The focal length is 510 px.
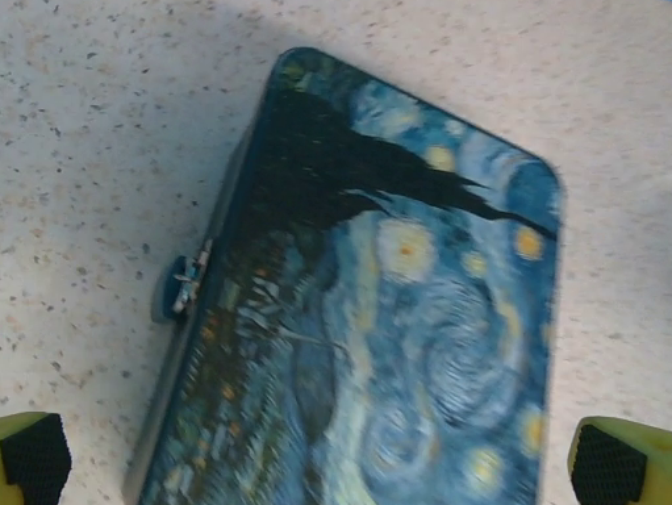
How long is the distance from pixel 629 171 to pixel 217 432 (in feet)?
1.106

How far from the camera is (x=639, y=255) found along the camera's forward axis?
1.123ft

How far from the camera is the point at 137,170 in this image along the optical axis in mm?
219

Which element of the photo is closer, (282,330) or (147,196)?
(282,330)

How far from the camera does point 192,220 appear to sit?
0.735ft

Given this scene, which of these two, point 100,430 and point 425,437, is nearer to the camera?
point 425,437

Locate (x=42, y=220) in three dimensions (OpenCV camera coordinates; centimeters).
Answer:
(-11.8, -1.3, 19.8)

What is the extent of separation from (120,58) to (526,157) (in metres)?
0.183

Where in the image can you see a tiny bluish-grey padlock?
(178, 287)

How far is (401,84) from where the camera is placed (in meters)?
0.293

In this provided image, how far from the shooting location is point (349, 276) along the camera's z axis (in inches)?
6.49

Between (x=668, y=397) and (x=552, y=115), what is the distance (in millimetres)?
190

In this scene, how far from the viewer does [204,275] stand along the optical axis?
0.152 metres

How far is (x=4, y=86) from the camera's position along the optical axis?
0.668ft

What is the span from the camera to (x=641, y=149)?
1.213 ft

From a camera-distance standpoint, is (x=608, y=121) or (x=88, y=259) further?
(x=608, y=121)

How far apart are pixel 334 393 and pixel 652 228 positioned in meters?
0.299

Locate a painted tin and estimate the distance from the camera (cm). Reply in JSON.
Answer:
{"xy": [388, 372], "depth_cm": 16.3}

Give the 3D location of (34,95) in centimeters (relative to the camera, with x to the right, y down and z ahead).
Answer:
(-12.7, -6.6, 20.8)
